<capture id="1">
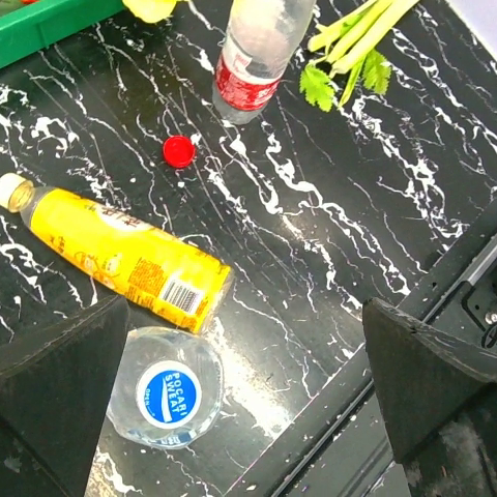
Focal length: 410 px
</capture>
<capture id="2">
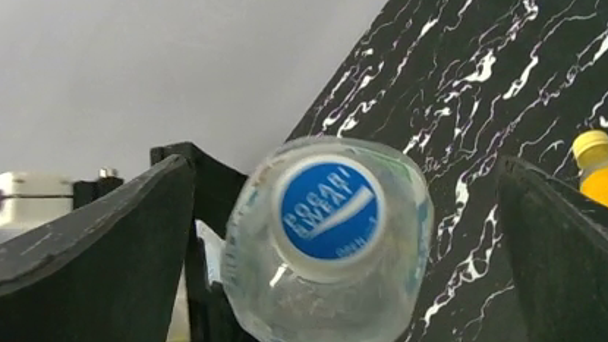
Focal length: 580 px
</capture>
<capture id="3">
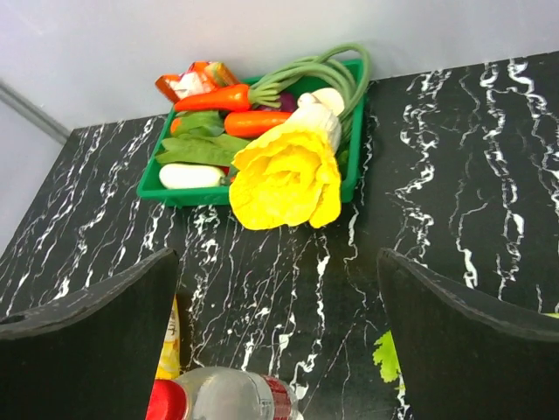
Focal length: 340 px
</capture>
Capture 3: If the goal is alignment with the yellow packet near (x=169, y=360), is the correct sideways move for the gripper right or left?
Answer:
left
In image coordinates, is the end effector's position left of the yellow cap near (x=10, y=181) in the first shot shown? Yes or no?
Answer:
no
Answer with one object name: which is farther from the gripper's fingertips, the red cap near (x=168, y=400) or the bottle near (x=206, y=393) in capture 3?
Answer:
the bottle
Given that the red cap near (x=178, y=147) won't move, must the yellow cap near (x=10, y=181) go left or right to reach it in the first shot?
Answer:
right
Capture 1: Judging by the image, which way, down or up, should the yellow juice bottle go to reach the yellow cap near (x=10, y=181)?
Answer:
up
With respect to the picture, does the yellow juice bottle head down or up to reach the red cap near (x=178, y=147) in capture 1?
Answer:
up
